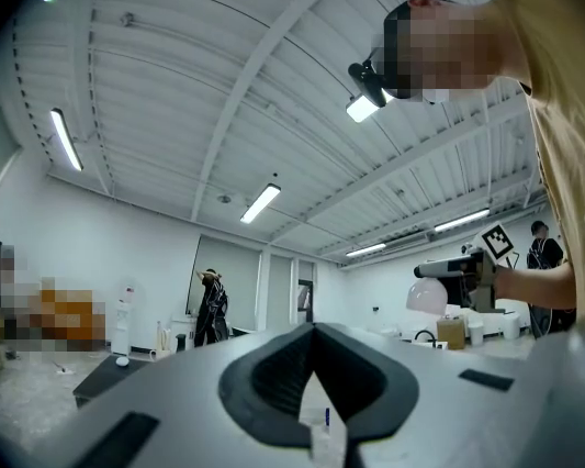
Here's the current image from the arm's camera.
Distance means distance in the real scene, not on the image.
Euclidean pixel (281, 289)–pixel (423, 245): 3.63 meters
pixel (281, 289) observed depth: 3.97 meters
less depth (pixel (192, 231) vs pixel (422, 108)): Pixel (422, 108)
farther item, pixel (233, 247) vs pixel (299, 147): Pixel (233, 247)
far object pixel (403, 202) vs pixel (423, 245): Pixel (423, 245)
